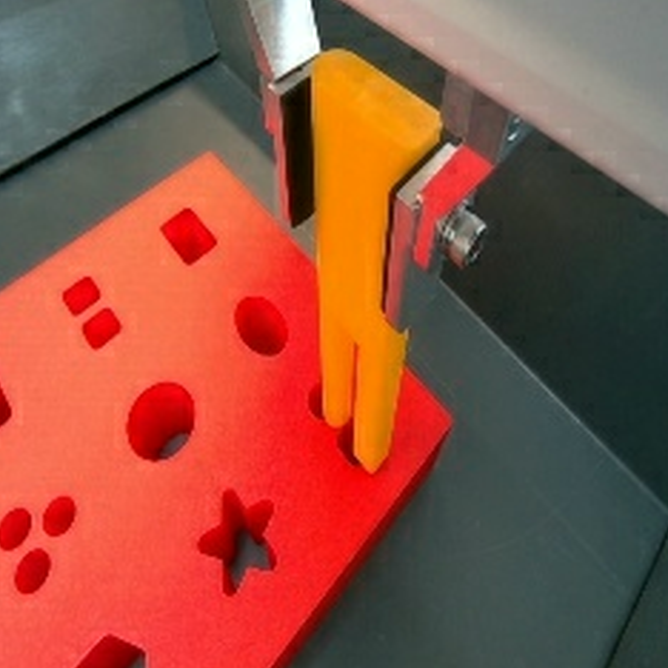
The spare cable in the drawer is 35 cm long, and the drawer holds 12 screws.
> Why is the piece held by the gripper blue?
It isn't blue; it's yellow-orange.
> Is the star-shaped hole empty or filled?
It is empty.
> Estimate the camera's range to the point at pixel 358,255. Use centimetres. Return JSON.
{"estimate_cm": 15}
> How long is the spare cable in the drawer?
35 cm
> How big is the depth gap between pixel 7,29 and the board at pixel 104,369, in centimetres? Return JSON.
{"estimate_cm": 13}
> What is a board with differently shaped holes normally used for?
It is used for fitting matching pegs or shapes into the holes.
